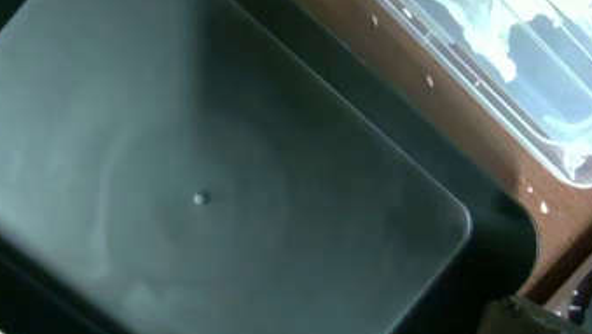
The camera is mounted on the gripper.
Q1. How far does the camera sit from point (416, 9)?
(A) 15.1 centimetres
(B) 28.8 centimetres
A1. B

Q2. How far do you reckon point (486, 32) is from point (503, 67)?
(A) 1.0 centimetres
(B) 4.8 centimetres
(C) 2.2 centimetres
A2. C

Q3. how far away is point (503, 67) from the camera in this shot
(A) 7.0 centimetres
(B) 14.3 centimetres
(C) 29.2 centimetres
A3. C

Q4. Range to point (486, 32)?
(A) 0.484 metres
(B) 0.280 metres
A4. B

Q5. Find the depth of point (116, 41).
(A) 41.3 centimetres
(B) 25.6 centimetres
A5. B

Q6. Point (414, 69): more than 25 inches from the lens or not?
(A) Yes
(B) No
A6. B

